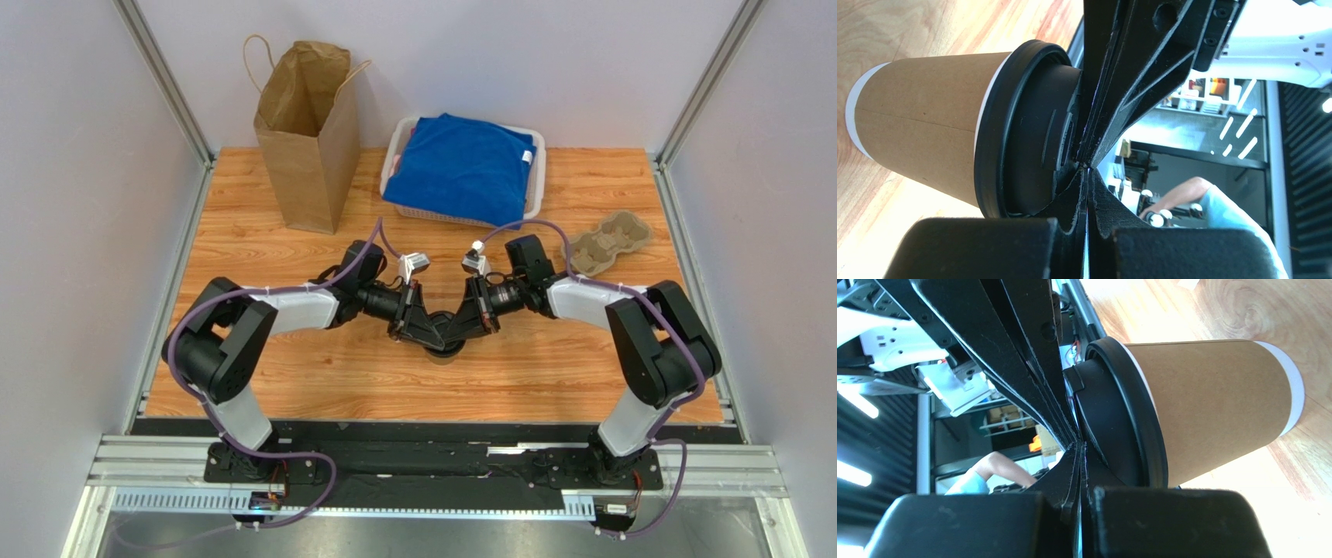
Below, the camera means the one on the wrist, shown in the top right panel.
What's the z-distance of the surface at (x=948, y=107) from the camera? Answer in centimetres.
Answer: About 9.5cm.
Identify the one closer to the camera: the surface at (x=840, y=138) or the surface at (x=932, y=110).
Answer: The surface at (x=932, y=110).
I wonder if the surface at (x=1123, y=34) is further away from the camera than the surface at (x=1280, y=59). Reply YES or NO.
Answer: NO.
